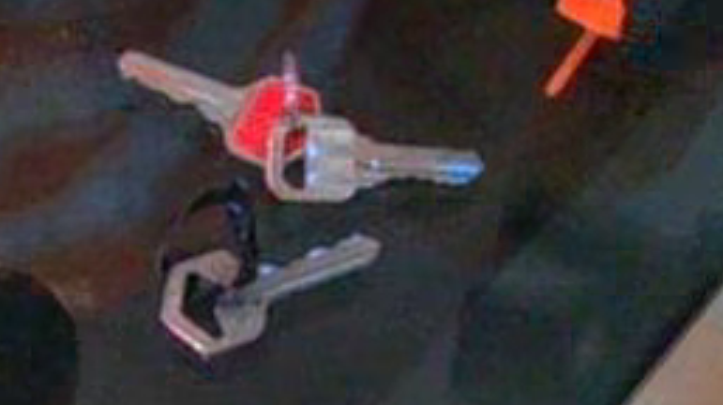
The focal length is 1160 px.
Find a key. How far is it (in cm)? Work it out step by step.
Position in the image: (322, 164)
Opposite edges: (268, 158), (479, 158)
Apparent size = 479 − 268 = 211 px
True size ≈ 4.6 cm
Distance = focal length × true size ÷ apparent size = 1160 × 4.6 ÷ 211 = 25.3 cm
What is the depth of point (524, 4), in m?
0.276
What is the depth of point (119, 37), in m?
0.271
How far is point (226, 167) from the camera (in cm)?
25.4
